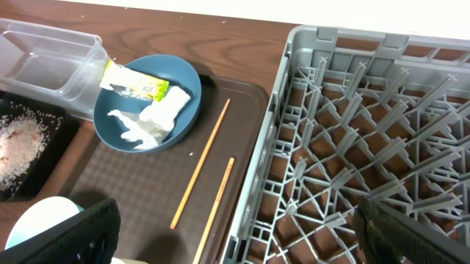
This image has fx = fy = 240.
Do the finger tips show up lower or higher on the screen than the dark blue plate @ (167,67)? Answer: lower
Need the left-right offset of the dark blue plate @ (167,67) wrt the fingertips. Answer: left: 13.0 cm
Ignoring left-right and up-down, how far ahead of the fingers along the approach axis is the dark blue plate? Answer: 39.9 cm
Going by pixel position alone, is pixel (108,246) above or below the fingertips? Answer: below
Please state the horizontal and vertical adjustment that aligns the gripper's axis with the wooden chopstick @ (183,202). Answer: left: 7.8 cm and down: 18.6 cm
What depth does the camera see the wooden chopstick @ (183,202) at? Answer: 37.4 cm
